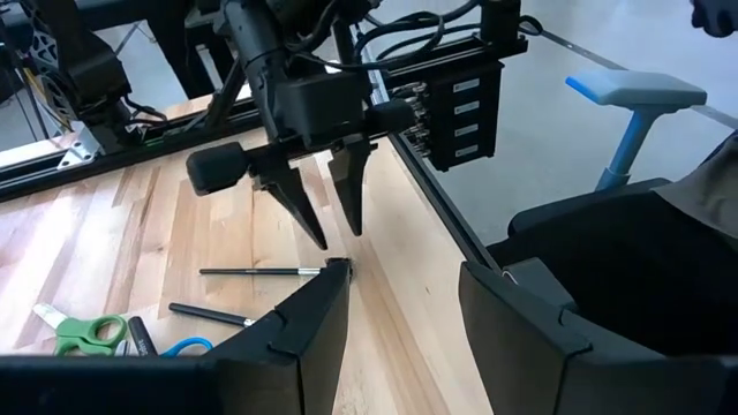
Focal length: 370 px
* **the thin dark brush @ (260, 273) left-right offset (cm):** left 11.6
* **the thin dark brush @ (260, 273) depth from viewpoint (cm):** 34.7
